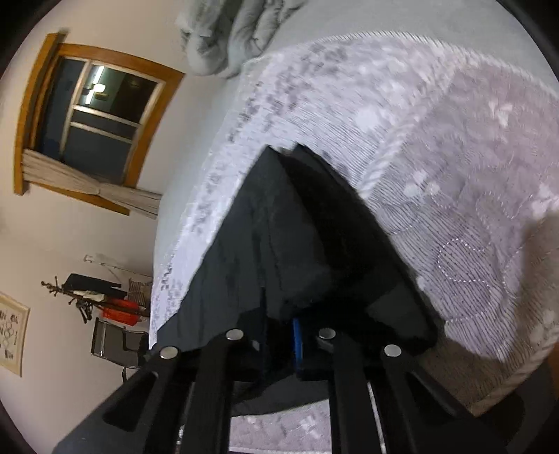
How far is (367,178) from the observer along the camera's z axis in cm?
13.7

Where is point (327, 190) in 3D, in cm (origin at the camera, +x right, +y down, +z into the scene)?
(3.6, -3.6, 15.5)

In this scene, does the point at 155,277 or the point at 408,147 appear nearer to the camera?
the point at 408,147

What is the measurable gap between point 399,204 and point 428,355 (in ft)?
0.288

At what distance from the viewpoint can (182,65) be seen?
1.334 m

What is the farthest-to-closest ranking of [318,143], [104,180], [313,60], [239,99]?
1. [104,180]
2. [239,99]
3. [313,60]
4. [318,143]

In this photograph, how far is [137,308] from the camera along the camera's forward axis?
1.997 meters

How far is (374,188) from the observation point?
0.131 metres

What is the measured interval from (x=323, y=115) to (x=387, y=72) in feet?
0.264

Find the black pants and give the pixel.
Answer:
(254, 244)

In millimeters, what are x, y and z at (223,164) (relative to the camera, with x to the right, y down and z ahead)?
(-129, -171, 463)

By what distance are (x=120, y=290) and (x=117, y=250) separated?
76.0 centimetres

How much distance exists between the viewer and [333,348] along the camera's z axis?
67 millimetres

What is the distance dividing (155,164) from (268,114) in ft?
6.794

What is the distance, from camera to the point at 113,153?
1646 millimetres

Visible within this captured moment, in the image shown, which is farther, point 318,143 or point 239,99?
point 239,99

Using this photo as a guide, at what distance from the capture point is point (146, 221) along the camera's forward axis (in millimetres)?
2231

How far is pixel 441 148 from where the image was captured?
0.305 feet
